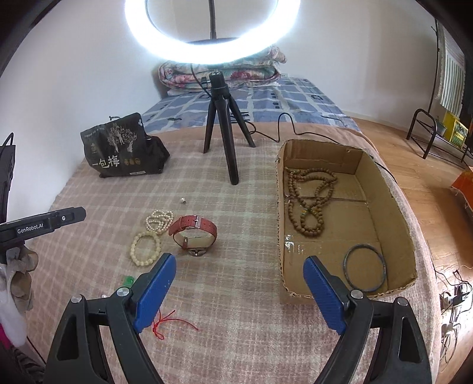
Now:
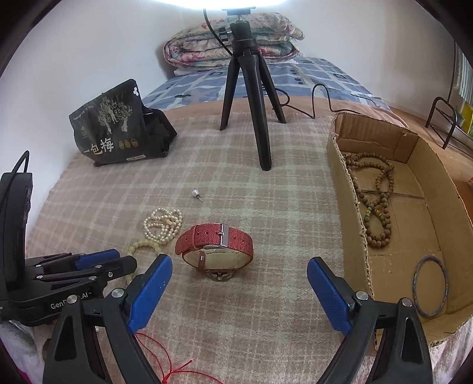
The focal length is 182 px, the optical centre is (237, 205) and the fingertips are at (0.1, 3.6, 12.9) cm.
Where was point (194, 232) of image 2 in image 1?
[180, 220]
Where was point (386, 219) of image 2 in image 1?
[319, 216]
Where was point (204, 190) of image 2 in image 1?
[188, 198]
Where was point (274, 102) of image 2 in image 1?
[244, 132]
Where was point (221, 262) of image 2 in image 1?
[198, 243]
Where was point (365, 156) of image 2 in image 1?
[313, 171]
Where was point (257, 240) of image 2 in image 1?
[222, 230]
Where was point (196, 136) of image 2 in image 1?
[185, 158]
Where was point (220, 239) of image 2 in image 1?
[195, 223]
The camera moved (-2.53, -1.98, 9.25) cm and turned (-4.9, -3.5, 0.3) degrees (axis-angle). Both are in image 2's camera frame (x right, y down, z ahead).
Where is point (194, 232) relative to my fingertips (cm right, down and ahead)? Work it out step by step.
Match in image 1: (180, 220)
Lens distortion: small
With the camera's turn undone = (180, 220) rotated by (4.9, 3.5, -0.3) degrees = (192, 205)
Shift in y = 205 - 232 = -27 px
Pixels from centre = 205 - 205 = 0 px
Depth = (focal length × move down - pixels from centre × move ahead) / shift = (182 × (-1.98) - 0 × 9.25) / (-27) = (-360.36 - 0) / (-27) = -360.36 / (-27) = 13.3 cm
Right of the camera ≈ -3.3 cm
Down from the camera ≈ 2.0 cm
Offset = (right, down, depth) - fingertips = (-3.3, 2.0, 13.3) - (0.1, 3.6, 12.9) = (-3.4, -1.6, 0.4) cm
Between the fingers? maybe
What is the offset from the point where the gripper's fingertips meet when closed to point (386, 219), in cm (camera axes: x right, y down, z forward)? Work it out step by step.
Match in image 1: (319, 216)
Lens distortion: too large to triangulate
Estimated depth ≈ 15.0 cm
Right of the camera ≈ 16.2 cm
Down from the camera ≈ 1.5 cm
Offset = (right, down, depth) - fingertips = (16.2, 1.5, 15.0) - (0.1, 3.6, 12.9) = (16.1, -2.1, 2.1) cm
Between the fingers? no
